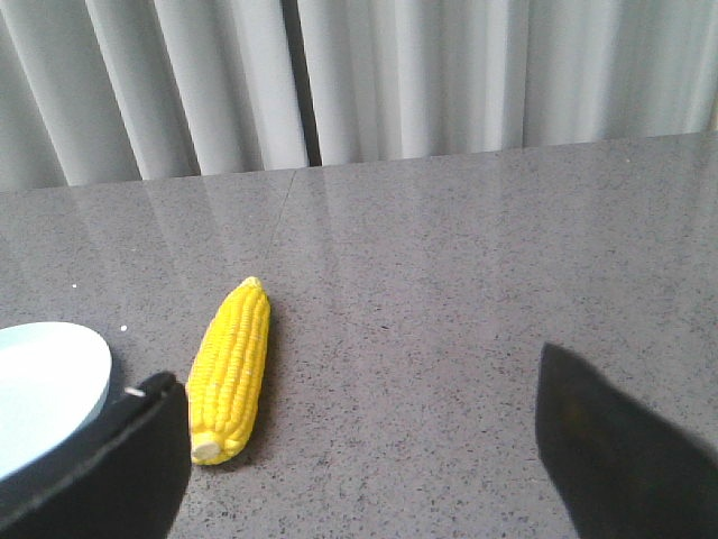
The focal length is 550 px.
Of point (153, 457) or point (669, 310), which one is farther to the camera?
point (669, 310)

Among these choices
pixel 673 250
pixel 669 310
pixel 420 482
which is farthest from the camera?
pixel 673 250

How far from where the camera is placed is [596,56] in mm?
675

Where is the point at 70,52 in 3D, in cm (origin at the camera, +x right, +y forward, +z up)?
(-36.2, 70.8, 25.9)

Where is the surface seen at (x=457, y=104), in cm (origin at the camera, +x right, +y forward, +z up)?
(13.3, 72.7, 19.8)

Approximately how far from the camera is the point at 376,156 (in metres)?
0.780

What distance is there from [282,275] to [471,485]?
27.8cm

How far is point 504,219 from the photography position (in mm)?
579

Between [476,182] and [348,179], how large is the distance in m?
0.162

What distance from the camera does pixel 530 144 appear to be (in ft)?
2.467

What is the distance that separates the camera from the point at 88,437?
0.087 m

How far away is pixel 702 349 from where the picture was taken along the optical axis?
1.295 ft

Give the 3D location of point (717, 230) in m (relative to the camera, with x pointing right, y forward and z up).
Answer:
(0.338, 0.520, 0.024)

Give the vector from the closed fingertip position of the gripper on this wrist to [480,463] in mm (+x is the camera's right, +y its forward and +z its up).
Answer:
(72, 218, -92)

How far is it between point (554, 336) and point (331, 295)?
19.0 centimetres

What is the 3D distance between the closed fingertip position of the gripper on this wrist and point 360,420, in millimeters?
267

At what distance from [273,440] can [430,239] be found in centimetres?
27.4

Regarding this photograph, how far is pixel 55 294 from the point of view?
1.800 feet

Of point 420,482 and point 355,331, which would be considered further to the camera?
point 355,331

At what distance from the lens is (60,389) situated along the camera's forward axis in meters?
0.426

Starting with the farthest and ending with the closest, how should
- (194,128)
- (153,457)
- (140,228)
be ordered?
(194,128), (140,228), (153,457)

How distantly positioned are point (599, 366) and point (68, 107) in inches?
27.95

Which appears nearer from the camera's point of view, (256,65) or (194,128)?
(256,65)

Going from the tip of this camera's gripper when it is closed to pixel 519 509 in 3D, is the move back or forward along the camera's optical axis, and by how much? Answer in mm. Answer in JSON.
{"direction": "forward", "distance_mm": 191}

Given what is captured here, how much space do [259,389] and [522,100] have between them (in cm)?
52.4

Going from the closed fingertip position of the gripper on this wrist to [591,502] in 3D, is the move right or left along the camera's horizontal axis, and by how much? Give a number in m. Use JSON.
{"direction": "right", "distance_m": 0.037}

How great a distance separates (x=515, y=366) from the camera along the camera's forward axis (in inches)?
15.71
